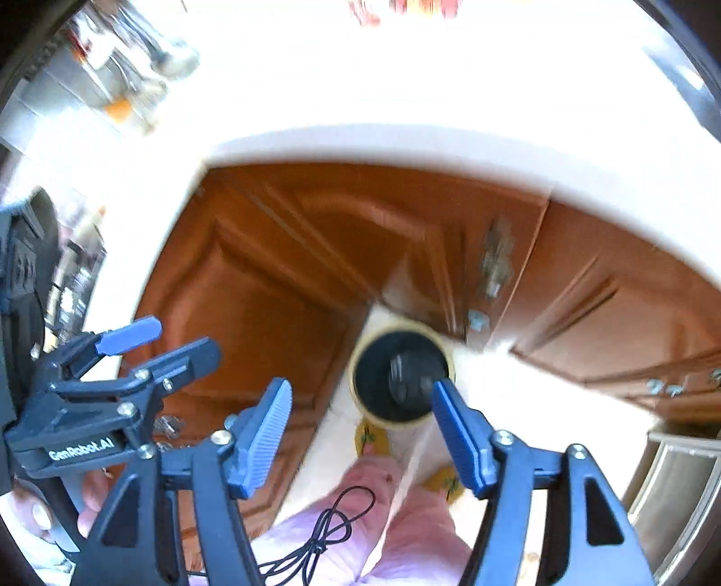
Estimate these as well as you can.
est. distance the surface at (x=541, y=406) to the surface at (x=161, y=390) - 83 centimeters
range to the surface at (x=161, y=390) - 10 centimeters
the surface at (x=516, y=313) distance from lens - 31 centimeters
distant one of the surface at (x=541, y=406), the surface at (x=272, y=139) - the surface at (x=541, y=406)
